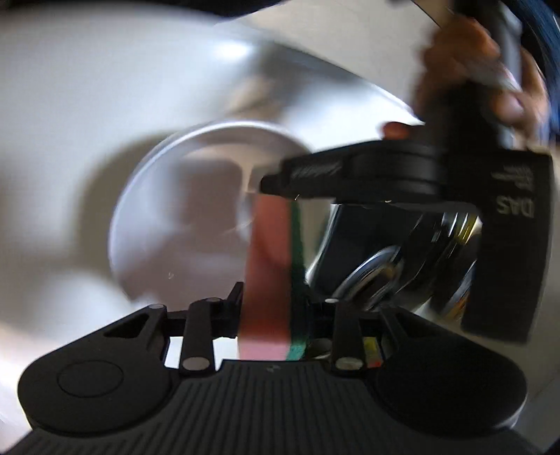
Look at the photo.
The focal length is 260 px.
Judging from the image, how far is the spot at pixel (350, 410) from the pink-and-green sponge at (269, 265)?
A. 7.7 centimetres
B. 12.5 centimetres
A. 7.7 centimetres

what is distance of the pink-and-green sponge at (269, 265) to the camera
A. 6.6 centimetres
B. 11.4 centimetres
B. 11.4 centimetres

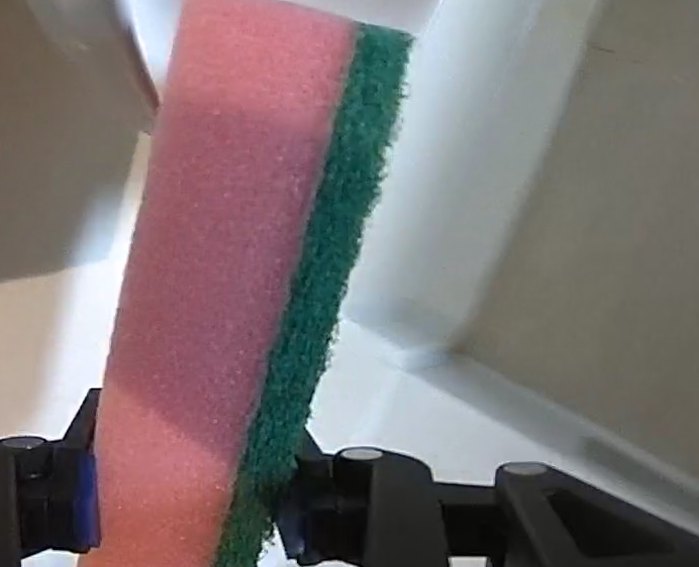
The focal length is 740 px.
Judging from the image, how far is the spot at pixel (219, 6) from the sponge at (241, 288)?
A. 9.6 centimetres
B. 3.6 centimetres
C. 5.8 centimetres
B. 3.6 centimetres

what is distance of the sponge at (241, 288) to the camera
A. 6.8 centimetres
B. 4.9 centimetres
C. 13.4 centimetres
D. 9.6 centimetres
D. 9.6 centimetres

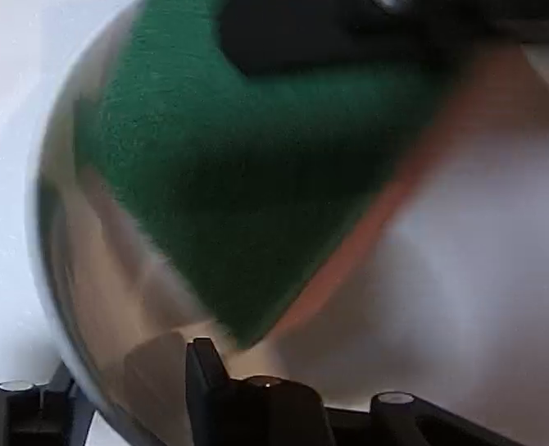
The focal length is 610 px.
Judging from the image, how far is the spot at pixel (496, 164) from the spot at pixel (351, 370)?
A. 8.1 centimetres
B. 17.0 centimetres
A. 8.1 centimetres

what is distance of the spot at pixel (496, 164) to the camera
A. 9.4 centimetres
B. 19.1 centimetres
B. 19.1 centimetres

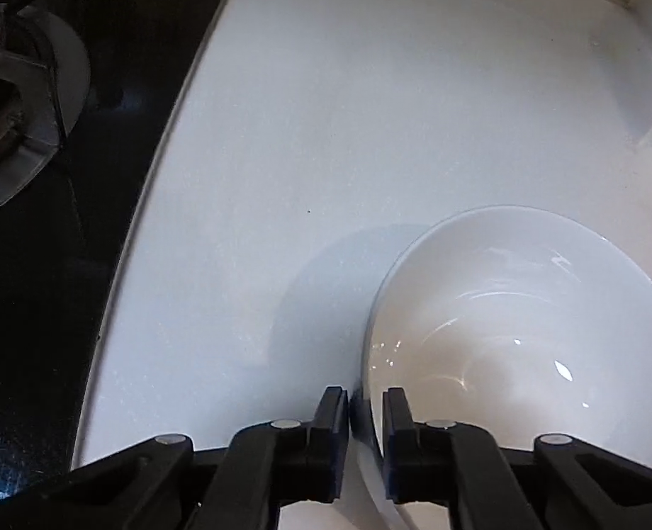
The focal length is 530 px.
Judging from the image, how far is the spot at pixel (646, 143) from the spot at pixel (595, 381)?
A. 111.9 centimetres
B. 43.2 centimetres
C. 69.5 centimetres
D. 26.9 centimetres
D. 26.9 centimetres

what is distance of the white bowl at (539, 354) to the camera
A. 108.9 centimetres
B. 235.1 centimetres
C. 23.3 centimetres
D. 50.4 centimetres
C. 23.3 centimetres

